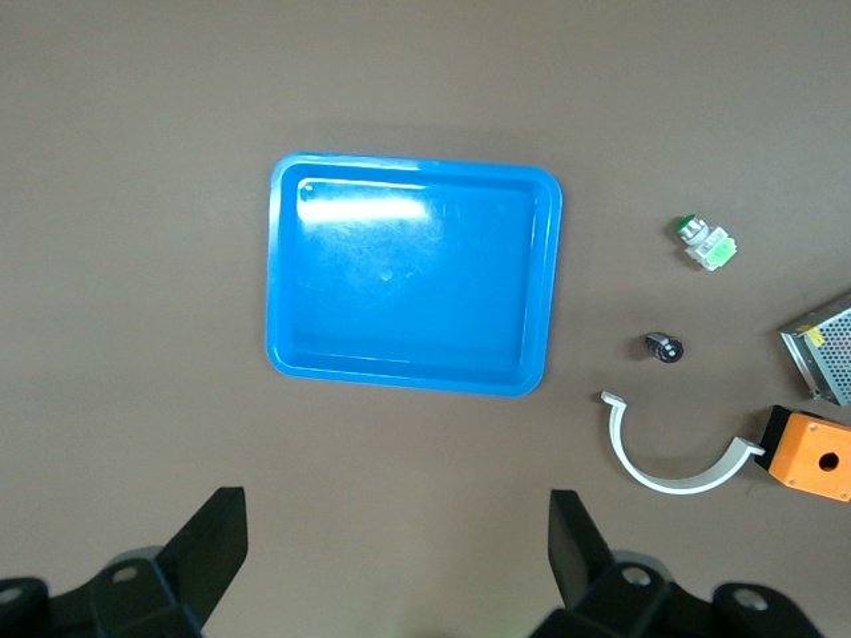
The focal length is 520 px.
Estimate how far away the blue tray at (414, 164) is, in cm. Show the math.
True span ≈ 33.3 cm
Edge pixels: (267, 259), (553, 285)
Span in pixels = √((553 - 267)² + (285 - 259)²) = 287 px
Depth = focal length × true span / span in pixels = 520 × 33.3 / 287 = 60.3 cm
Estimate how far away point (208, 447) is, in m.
0.674
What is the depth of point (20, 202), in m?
0.641
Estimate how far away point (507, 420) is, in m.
0.641
